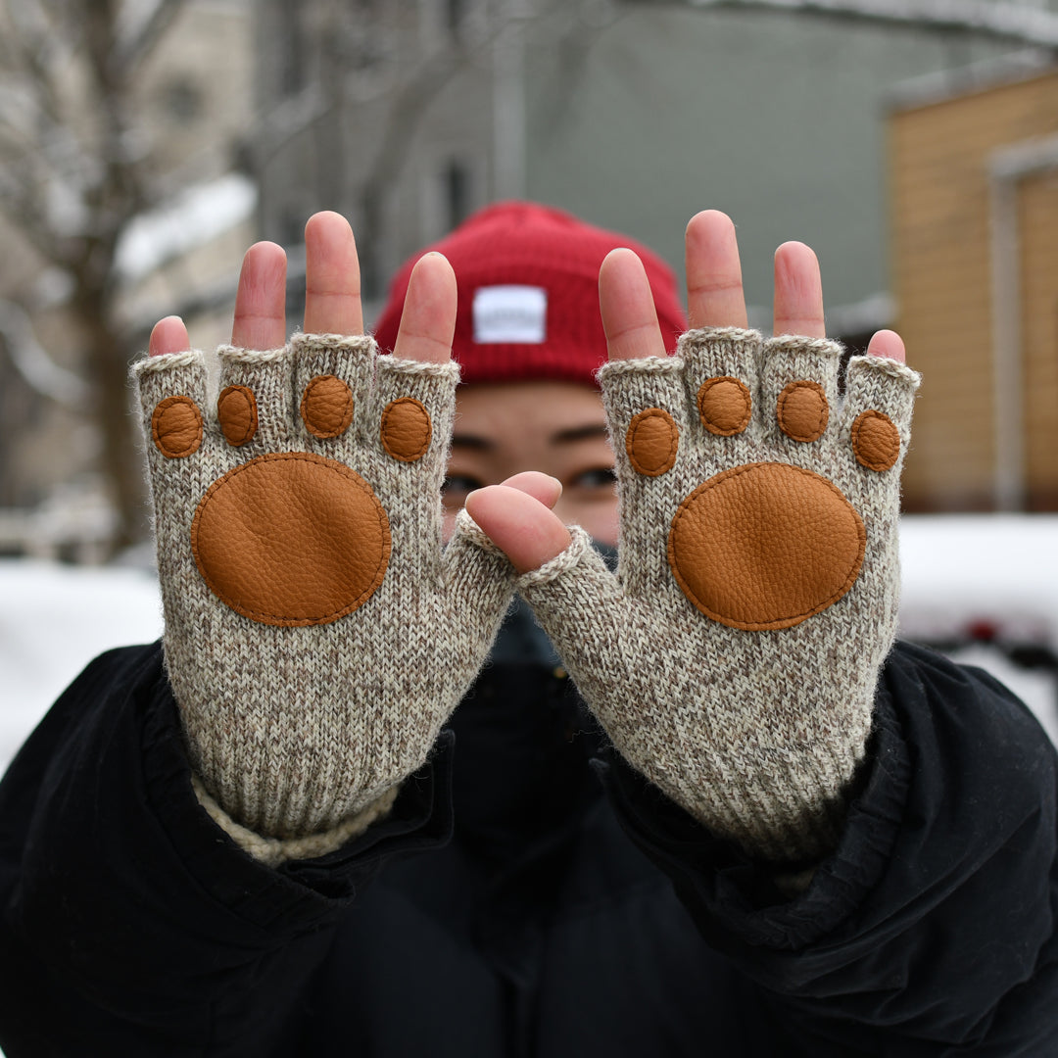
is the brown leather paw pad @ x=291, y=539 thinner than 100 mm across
yep

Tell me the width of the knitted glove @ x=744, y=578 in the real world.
115 mm

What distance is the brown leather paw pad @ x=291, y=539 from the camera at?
455 mm

